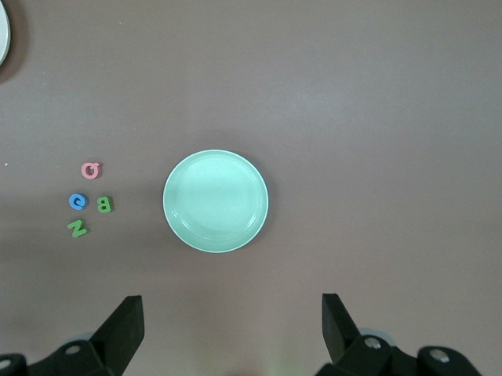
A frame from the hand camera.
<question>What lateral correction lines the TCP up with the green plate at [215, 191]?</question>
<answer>With respect to the gripper tips, the lateral displacement of the green plate at [215, 191] is 0.058 metres to the left.</answer>
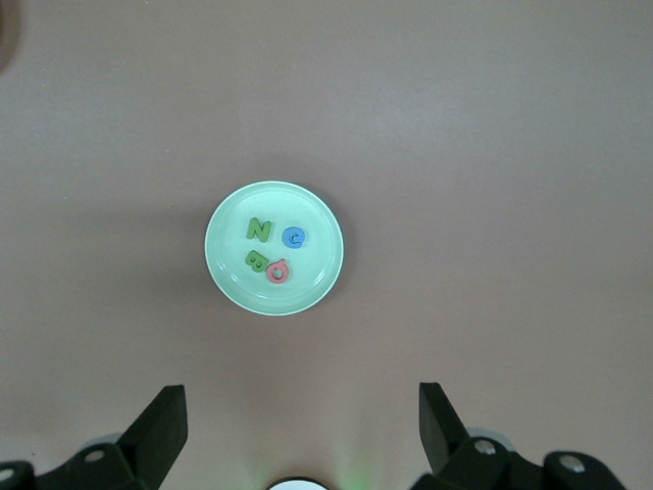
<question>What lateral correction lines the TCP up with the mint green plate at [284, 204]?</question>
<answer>With respect to the gripper tips, the lateral displacement of the mint green plate at [284, 204] is 0.050 metres to the left.</answer>
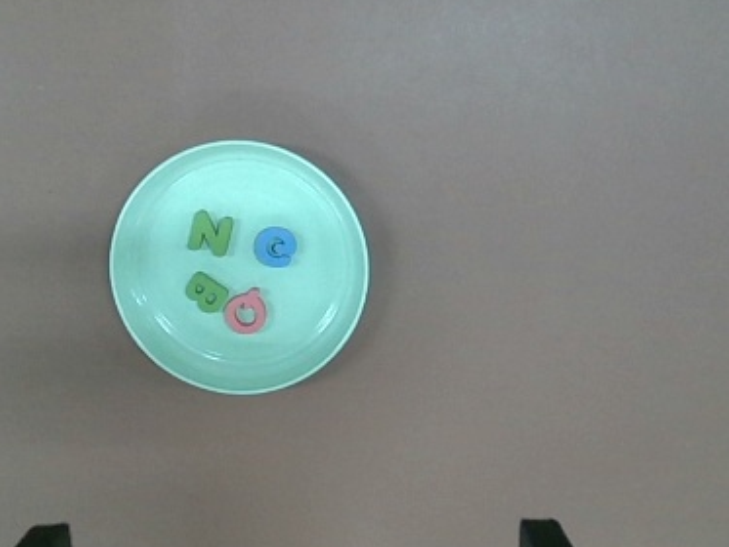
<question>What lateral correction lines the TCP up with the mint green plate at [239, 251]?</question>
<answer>With respect to the gripper tips, the lateral displacement of the mint green plate at [239, 251] is 0.069 metres to the left.</answer>
